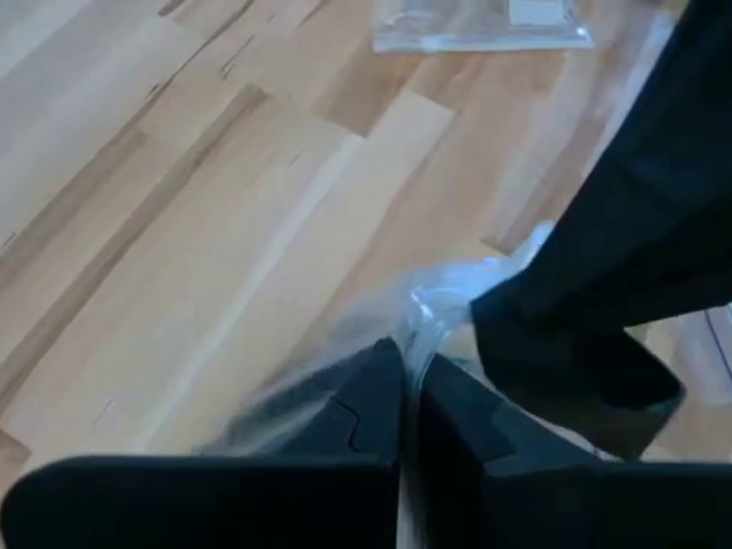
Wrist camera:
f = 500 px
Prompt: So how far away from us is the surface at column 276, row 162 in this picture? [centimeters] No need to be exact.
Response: about 30 centimeters

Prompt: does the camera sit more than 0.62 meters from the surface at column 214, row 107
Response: no

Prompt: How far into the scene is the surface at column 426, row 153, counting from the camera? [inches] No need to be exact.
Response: about 13 inches

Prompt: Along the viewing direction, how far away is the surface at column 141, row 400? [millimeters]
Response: about 241 millimeters

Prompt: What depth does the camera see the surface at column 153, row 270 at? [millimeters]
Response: about 266 millimeters

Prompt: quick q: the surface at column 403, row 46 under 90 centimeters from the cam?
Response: yes

